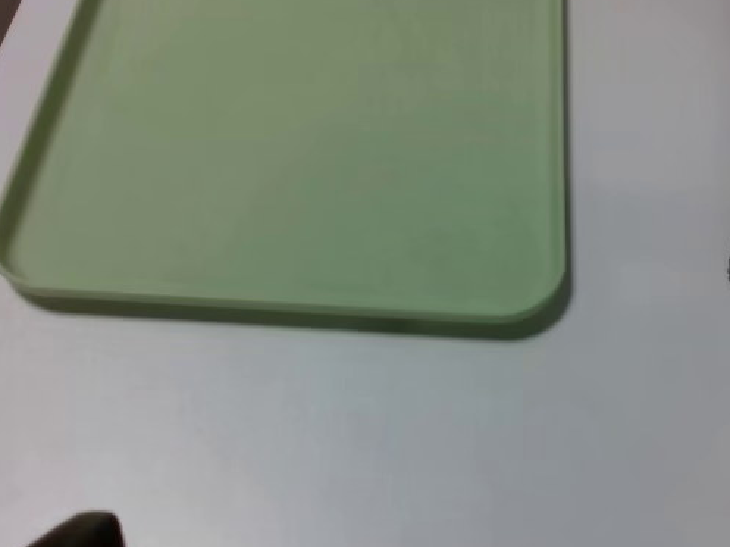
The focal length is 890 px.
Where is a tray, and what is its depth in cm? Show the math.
Location: (293, 153)
Edges: (16, 164), (566, 164)
Span in pixels = 566 - 16 = 550 px
Real span ≈ 26.5 cm
Depth = focal length · real span / span in pixels = 890 · 26.5 / 550 = 42.9 cm
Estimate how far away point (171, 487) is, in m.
0.362
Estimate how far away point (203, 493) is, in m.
0.362
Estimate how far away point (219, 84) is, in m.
0.468
